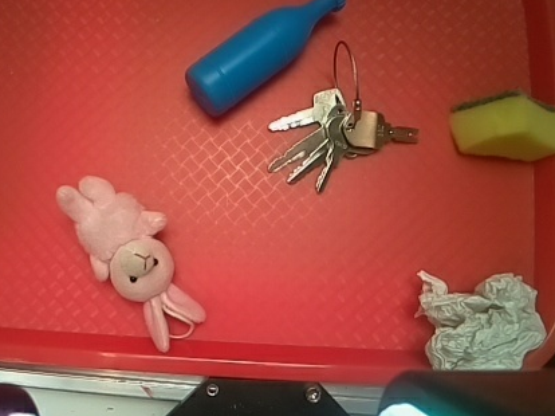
Input: What distance is pixel (x=376, y=369) from the camera at? Use cm. Leave out the unit.
Output: 27.0
Input: Using depth, how far is pixel (x=376, y=369) from pixel (x=464, y=196)? Use cm. Leave out the unit.
Output: 12.9
Input: Which has more distance from the camera: pixel (x=406, y=8) or pixel (x=239, y=350)?
Output: pixel (x=406, y=8)
Input: Compute the norm of the vector from pixel (x=176, y=234) to pixel (x=239, y=350). Use cm. Leave out the unit.
Output: 8.4
Input: distance from camera to pixel (x=149, y=384)? Use cm. Leave out the unit.
Output: 26.7
Input: What's the camera's distance to pixel (x=464, y=196)? Use cm. Leave out the unit.
Output: 31.4
Input: I'd like the distance from the camera to pixel (x=176, y=234). Use cm. Leave out the unit.
Output: 28.0
